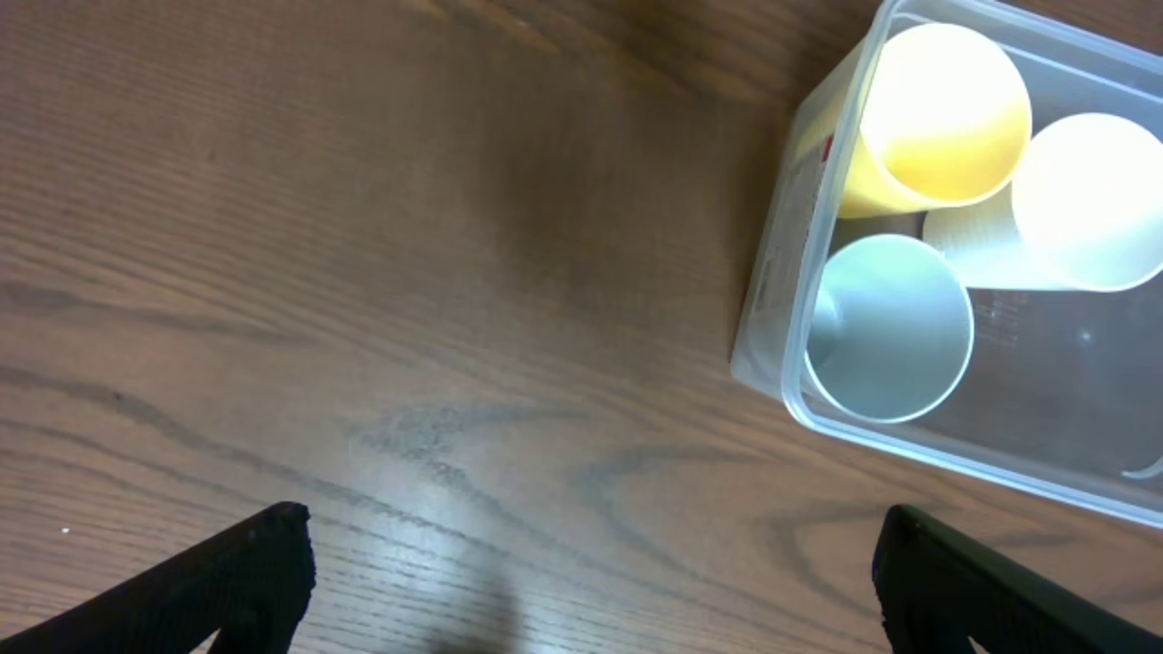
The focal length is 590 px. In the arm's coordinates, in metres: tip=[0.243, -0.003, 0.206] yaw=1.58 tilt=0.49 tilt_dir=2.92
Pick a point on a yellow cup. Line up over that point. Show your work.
Yellow cup: at (947, 126)
Going straight down, the gripper lands at: (532, 401)
Error right in the image ≈ 0.184 m
Error up in the image ≈ 0.131 m
Image right, in the arm's axes = (cos(yaw), sin(yaw)) = (cos(1.58), sin(1.58)) = (-0.009, 1.000)
Image up, in the arm's axes = (-sin(yaw), cos(yaw)) = (-1.000, -0.009)
Move = error right × image right + error up × image up = 0.184 × (-0.009, 1.000) + 0.131 × (-1.000, -0.009) = (-0.133, 0.183) m
Target = tip + move = (0.243, -0.003) + (-0.133, 0.183) = (0.110, 0.180) m
Distance to move = √((-0.133)² + 0.183²) = 0.226 m
Lined up before moving (within 0.02 m)? 0.226 ≥ 0.02, so no
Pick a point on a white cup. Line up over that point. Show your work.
White cup: at (1063, 235)
Going straight down, the gripper lands at: (532, 401)
Error right in the image ≈ 0.222 m
Error up in the image ≈ 0.079 m
Image right, in the arm's axes = (cos(yaw), sin(yaw)) = (cos(1.58), sin(1.58)) = (-0.009, 1.000)
Image up, in the arm's axes = (-sin(yaw), cos(yaw)) = (-1.000, -0.009)
Move = error right × image right + error up × image up = 0.222 × (-0.009, 1.000) + 0.079 × (-1.000, -0.009) = (-0.081, 0.221) m
Target = tip + move = (0.243, -0.003) + (-0.081, 0.221) = (0.162, 0.218) m
Distance to move = √((-0.081)² + 0.221²) = 0.235 m
Lined up before moving (within 0.02 m)? 0.235 ≥ 0.02, so no
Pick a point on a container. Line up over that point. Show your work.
Container: at (1047, 424)
Going straight down, the gripper lands at: (532, 401)
Error right in the image ≈ 0.299 m
Error up in the image ≈ -0.014 m
Image right, in the arm's axes = (cos(yaw), sin(yaw)) = (cos(1.58), sin(1.58)) = (-0.009, 1.000)
Image up, in the arm's axes = (-sin(yaw), cos(yaw)) = (-1.000, -0.009)
Move = error right × image right + error up × image up = 0.299 × (-0.009, 1.000) + (-0.014) × (-1.000, -0.009) = (0.011, 0.299) m
Target = tip + move = (0.243, -0.003) + (0.011, 0.299) = (0.254, 0.296) m
Distance to move = √(0.011² + 0.299²) = 0.299 m
Lined up before moving (within 0.02 m)? 0.299 ≥ 0.02, so no
